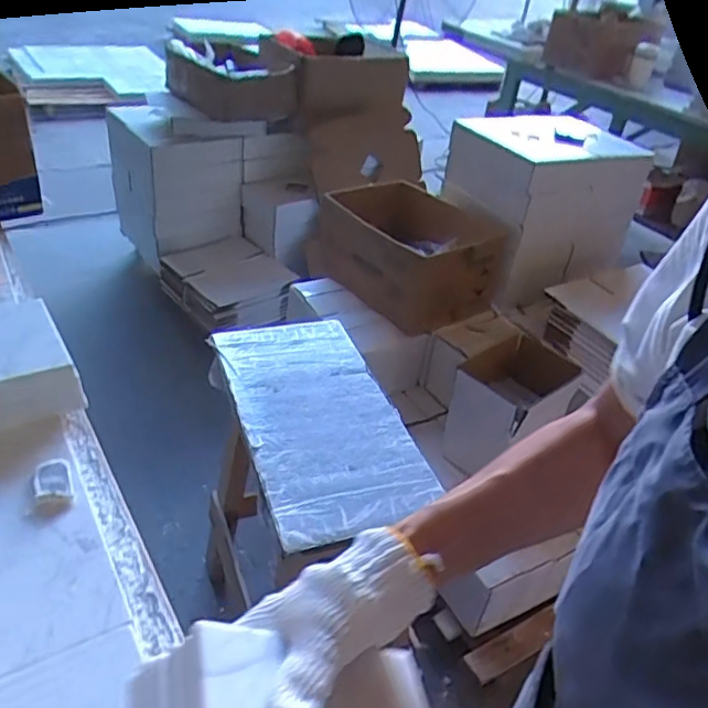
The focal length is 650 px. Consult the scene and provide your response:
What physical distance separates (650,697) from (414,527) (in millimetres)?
209

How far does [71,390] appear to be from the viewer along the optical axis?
725mm

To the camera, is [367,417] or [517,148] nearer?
[367,417]

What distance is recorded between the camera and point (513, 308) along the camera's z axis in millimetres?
1694

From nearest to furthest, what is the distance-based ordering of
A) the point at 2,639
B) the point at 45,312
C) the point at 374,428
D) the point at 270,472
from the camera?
the point at 2,639
the point at 45,312
the point at 270,472
the point at 374,428

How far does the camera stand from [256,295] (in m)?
2.173

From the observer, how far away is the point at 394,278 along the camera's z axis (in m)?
1.558

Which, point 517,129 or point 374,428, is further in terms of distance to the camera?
point 517,129

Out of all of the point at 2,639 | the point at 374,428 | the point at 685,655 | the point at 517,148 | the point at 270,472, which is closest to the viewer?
the point at 685,655

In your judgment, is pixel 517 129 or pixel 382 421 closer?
pixel 382 421

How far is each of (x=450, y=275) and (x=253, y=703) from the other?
1294mm

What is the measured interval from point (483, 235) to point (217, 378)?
788 millimetres

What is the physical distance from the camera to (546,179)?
1.533 metres

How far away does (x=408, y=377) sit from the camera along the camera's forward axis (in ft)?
5.244

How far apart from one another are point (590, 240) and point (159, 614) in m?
1.515

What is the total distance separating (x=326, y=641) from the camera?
13.77 inches

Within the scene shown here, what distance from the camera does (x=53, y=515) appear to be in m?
0.623

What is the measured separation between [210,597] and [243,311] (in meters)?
0.976

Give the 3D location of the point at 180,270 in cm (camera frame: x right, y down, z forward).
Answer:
(-59.1, -28.3, 219.4)

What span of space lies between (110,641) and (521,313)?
4.487ft

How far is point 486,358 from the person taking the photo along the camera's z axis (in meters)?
1.416

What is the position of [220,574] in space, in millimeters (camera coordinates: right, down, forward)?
(-287, 472, 1383)

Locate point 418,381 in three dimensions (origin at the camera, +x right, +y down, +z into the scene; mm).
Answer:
(161, 67, 1609)
